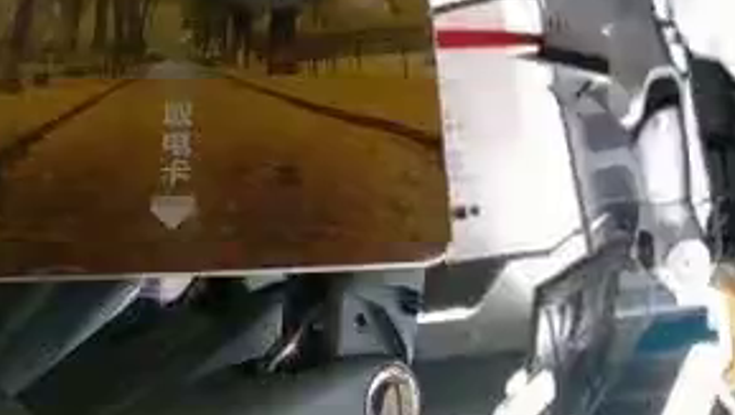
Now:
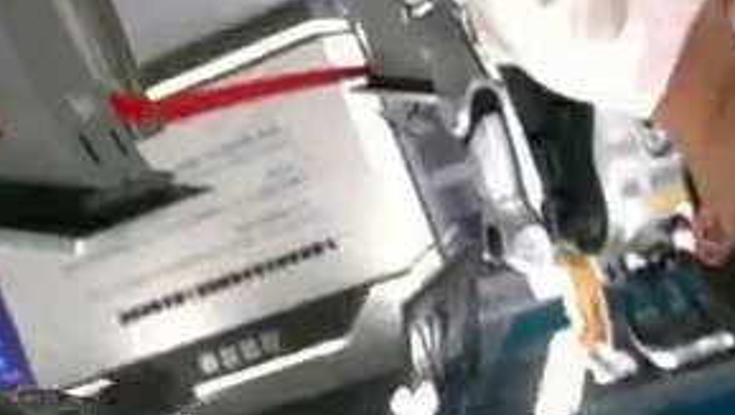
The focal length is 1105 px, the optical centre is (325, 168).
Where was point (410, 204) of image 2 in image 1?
[564, 184]
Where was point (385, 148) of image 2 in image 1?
[547, 122]
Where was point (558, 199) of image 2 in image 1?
[728, 215]
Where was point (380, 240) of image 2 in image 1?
[525, 215]
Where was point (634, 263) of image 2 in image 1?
out of view
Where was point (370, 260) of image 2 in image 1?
[511, 235]
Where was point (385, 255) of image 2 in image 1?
[528, 232]
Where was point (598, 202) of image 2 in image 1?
out of view
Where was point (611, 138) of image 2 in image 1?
out of view
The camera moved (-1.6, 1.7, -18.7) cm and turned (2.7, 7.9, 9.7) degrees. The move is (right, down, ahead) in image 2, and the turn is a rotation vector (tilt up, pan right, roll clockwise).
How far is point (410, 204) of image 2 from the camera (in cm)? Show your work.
In image 1: (564, 184)
Lens distortion: small
Corrected for the turn = (564, 184) rotated by (-2.7, -7.9, -9.7) degrees = (413, 208)
Parallax in y = 208 - 204 = 4 px, too small to triangulate
Estimated depth ~ 606.5 cm
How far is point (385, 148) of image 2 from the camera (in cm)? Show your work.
In image 1: (547, 122)
Lens distortion: small
Corrected for the turn = (547, 122) rotated by (-2.7, -7.9, -9.7) degrees = (386, 151)
Parallax in y = 151 - 148 = 3 px, too small to triangulate
Estimated depth ~ 607.6 cm
